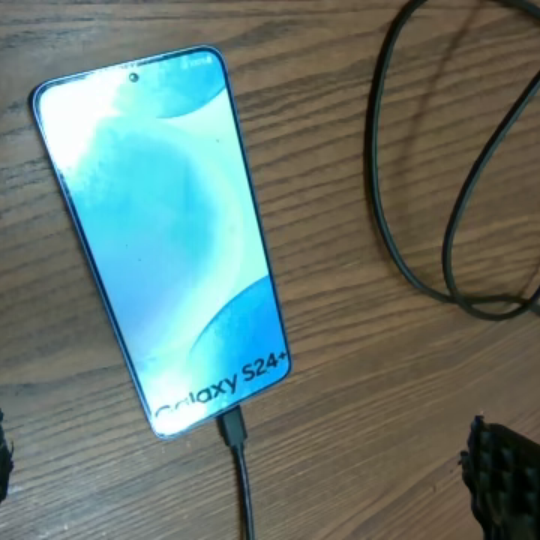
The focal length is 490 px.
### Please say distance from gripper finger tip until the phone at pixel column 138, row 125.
130mm

